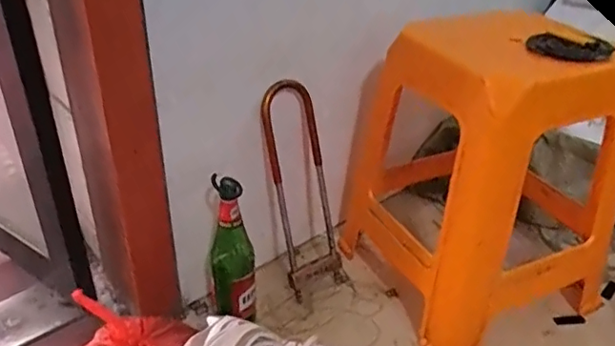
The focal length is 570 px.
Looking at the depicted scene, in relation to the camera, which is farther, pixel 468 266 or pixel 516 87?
pixel 468 266

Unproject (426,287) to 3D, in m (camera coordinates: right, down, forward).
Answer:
(0.191, 0.183, 0.911)

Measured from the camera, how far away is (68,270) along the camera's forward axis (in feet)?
4.10

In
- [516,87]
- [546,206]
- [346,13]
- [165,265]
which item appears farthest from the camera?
[346,13]

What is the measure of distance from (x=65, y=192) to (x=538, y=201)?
3.226 ft

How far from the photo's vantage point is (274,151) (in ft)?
3.35

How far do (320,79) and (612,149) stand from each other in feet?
2.25

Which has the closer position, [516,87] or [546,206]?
[516,87]

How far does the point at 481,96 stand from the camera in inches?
29.92

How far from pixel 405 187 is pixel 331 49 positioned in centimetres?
36.0

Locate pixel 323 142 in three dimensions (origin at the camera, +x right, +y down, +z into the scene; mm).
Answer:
(42, -80, 1491)

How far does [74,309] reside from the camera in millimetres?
943

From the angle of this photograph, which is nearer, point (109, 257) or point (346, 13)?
point (109, 257)

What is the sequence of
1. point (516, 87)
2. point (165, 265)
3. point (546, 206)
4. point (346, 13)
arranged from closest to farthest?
1. point (516, 87)
2. point (165, 265)
3. point (546, 206)
4. point (346, 13)

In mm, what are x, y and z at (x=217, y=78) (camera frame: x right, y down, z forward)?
(-159, -168, 1011)

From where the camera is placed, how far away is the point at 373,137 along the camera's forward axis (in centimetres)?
104.8

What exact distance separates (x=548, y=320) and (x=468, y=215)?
309 millimetres

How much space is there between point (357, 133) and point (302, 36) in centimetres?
26.1

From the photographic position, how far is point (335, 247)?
105.6cm

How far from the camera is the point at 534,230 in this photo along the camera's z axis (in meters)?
1.19

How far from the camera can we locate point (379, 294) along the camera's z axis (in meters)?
1.04

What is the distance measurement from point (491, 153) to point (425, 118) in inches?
17.88

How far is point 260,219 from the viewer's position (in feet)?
3.64
